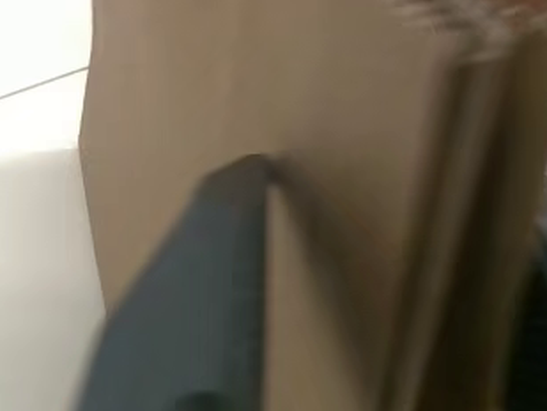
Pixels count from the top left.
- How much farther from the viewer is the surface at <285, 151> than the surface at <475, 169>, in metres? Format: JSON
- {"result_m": 0.026}
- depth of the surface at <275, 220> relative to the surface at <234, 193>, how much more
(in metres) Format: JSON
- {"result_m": 0.020}
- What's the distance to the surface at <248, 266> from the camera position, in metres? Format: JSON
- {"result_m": 0.065}
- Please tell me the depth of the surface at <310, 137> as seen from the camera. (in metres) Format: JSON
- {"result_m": 0.083}
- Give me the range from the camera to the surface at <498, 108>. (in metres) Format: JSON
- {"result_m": 0.062}
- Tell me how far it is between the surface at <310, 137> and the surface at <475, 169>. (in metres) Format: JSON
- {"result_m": 0.024}
